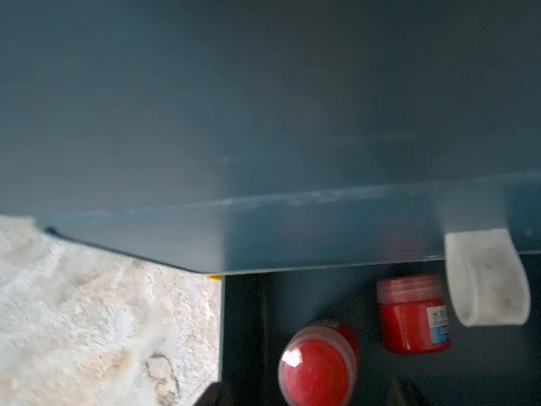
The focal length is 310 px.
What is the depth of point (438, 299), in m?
0.150
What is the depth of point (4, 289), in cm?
21.8
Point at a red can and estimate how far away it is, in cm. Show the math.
Position in the image: (414, 322)
Edge pixels: (380, 319), (445, 311)
Apparent size = √((445 − 380)² + (319 − 311)²) = 65 px
Actual size ≈ 3.1 cm
Depth = focal length × actual size / apparent size = 310 × 3.1 / 65 = 14.8 cm
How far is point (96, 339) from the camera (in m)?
0.201
